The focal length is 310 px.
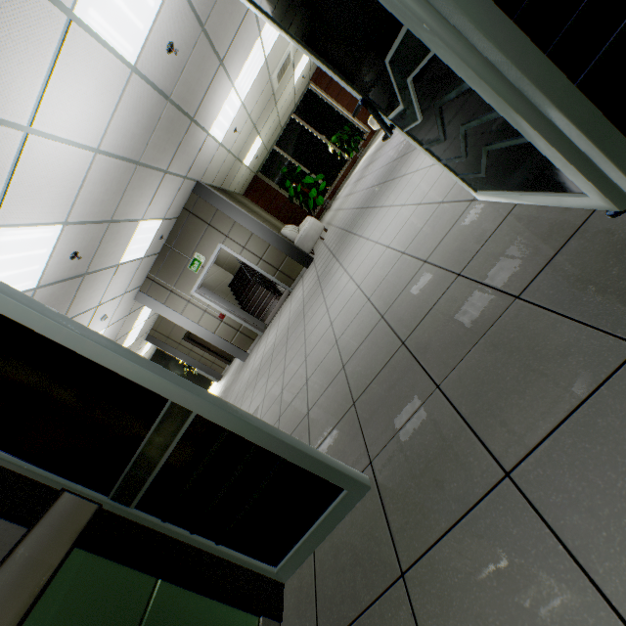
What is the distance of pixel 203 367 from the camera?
12.6 m

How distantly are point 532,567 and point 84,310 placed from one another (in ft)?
23.1

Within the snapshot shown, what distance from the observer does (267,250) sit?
788 cm

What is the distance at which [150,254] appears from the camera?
7.30m

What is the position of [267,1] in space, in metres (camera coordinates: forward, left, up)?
(1.50, 0.22, 1.49)

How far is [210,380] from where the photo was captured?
16.0 meters

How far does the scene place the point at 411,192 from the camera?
11.7 ft

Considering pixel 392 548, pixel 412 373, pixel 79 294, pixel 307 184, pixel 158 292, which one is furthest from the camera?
pixel 307 184

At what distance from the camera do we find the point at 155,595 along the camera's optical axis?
128 centimetres

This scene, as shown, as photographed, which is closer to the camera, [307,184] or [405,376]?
[405,376]

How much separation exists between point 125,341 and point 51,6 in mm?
8955

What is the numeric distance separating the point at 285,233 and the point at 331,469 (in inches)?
316

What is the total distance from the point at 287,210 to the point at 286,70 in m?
5.51

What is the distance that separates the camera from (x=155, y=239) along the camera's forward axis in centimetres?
701

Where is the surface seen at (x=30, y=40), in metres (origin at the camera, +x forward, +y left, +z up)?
(2.37, 2.13, 2.06)

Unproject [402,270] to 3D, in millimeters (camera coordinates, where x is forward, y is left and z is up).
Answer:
(2521, -721, 343)

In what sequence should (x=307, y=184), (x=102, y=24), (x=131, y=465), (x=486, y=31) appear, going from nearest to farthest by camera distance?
(x=486, y=31)
(x=131, y=465)
(x=102, y=24)
(x=307, y=184)

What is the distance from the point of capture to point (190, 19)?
3846 millimetres

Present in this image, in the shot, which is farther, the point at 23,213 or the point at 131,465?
the point at 23,213

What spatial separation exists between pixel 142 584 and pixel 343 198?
10209mm

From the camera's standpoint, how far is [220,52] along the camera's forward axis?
494cm

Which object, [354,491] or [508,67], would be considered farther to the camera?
[354,491]

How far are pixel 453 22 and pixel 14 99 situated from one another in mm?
3323
